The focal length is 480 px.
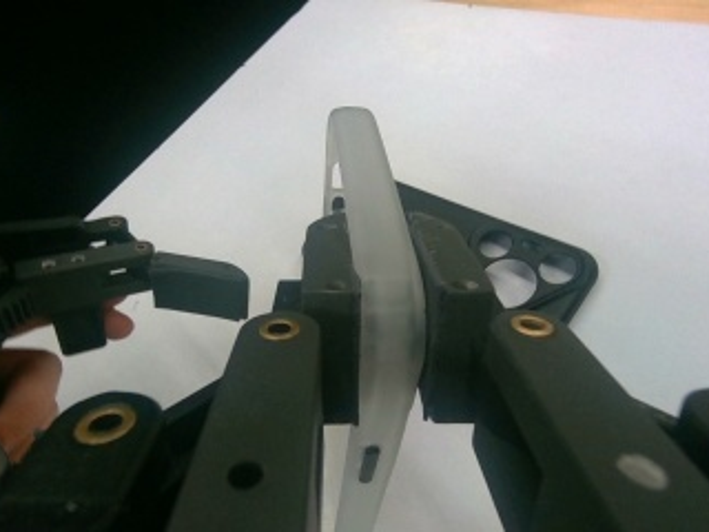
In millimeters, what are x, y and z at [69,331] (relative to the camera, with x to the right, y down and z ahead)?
(-113, 26, 187)

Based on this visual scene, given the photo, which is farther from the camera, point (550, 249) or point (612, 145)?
point (612, 145)

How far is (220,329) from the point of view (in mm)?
320

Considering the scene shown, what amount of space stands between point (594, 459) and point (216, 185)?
1.303ft

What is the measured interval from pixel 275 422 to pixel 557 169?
0.276 meters

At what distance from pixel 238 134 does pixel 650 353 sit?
36.3 cm

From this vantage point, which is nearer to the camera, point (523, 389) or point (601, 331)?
point (523, 389)

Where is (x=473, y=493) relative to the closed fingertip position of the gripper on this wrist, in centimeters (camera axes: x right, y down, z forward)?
(4.6, 9.3, 9.9)

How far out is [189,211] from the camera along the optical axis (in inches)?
15.86

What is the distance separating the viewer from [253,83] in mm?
477

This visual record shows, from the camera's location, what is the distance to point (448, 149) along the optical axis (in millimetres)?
329

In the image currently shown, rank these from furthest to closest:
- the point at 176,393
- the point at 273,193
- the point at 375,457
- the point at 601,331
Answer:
the point at 273,193 > the point at 176,393 > the point at 601,331 > the point at 375,457

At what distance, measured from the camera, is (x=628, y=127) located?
28.4 centimetres

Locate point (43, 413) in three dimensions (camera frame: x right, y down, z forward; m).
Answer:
(-0.125, 0.059, 0.189)

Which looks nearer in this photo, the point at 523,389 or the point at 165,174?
the point at 523,389

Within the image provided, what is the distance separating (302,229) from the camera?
1.119ft

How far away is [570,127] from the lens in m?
0.300

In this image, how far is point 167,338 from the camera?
33.4 cm

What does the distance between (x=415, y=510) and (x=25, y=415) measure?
6.55 inches

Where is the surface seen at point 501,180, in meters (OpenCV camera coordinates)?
(0.090, -0.052, 0.298)

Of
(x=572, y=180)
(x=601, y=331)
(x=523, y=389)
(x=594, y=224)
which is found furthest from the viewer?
(x=572, y=180)

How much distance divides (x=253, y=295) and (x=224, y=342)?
0.036 meters

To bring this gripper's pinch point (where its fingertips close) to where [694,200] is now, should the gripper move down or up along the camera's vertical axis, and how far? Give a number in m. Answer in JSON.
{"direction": "up", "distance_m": 0.039}

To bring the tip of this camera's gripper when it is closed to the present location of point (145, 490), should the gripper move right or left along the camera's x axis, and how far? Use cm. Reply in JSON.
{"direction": "left", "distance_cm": 2.9}

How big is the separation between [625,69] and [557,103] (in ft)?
0.150

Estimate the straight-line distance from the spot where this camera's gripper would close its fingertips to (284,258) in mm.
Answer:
227

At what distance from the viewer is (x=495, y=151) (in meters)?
0.312
